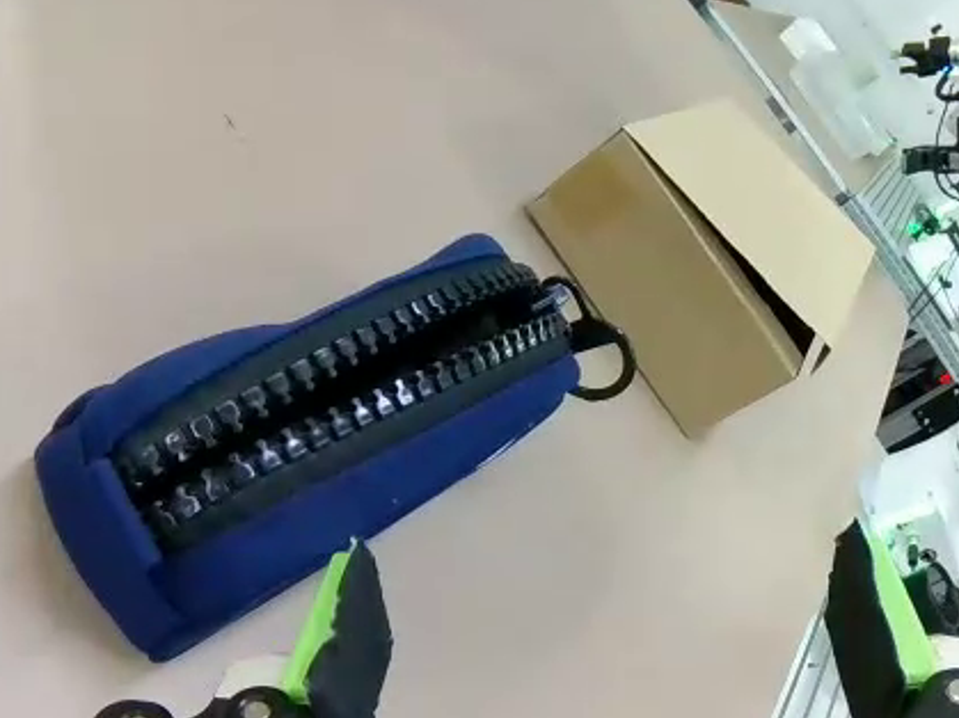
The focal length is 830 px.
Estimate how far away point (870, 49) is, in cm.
307.6
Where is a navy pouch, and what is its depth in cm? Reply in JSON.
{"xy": [326, 437], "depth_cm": 22.4}
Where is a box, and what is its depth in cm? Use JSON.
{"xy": [701, 264], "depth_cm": 47.8}
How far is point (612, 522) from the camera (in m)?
0.429
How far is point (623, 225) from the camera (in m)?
0.495
